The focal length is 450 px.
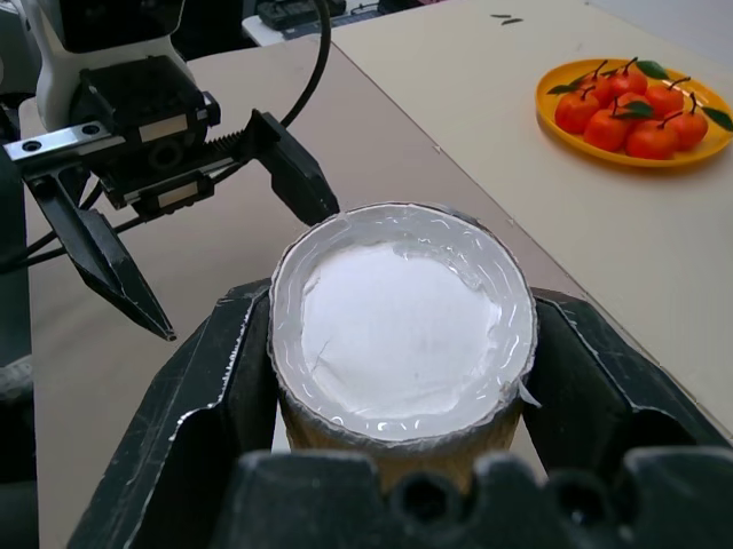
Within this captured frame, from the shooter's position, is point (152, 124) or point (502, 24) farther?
point (502, 24)

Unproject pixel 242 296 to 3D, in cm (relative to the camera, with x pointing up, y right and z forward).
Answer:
(-0.5, -2.3, 8.6)

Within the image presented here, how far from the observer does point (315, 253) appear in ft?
0.309

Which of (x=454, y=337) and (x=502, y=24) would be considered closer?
(x=454, y=337)

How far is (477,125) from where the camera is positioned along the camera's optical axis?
49.7cm

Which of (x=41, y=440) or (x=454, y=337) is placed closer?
(x=454, y=337)

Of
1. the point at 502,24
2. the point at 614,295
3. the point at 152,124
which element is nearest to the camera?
the point at 152,124

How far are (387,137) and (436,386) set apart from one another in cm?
44.0

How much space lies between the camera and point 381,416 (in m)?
0.073

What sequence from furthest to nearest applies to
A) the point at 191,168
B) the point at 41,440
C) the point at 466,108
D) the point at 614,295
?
the point at 466,108 → the point at 614,295 → the point at 41,440 → the point at 191,168

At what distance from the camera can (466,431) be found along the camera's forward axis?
7.0cm

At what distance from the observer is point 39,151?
0.513 ft

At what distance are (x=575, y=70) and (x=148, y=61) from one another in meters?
0.507

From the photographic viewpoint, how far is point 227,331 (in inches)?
2.91

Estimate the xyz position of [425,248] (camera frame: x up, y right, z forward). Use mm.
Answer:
(5, 13, 95)

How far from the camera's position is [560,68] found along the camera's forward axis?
0.524 meters

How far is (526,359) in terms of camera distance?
7.5cm

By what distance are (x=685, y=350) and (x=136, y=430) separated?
36.6 centimetres

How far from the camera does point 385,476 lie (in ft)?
0.234

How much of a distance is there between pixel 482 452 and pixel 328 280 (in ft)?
0.139

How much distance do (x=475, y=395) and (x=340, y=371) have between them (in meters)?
0.023

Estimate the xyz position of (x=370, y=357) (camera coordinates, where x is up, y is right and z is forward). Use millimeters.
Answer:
(-15, 1, 80)
